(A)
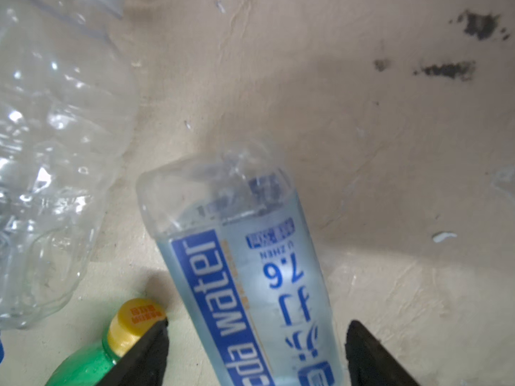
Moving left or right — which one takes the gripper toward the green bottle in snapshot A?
left
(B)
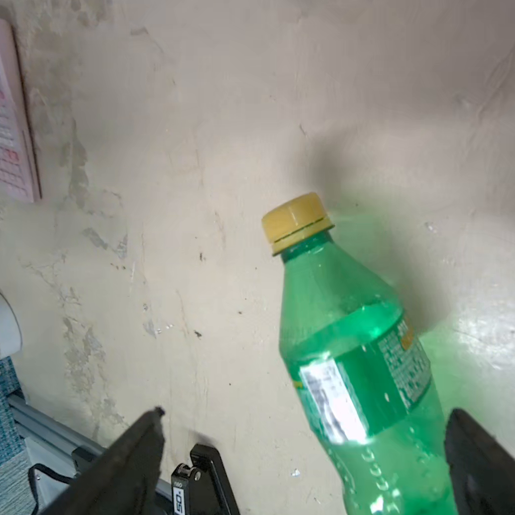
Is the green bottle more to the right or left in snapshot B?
right
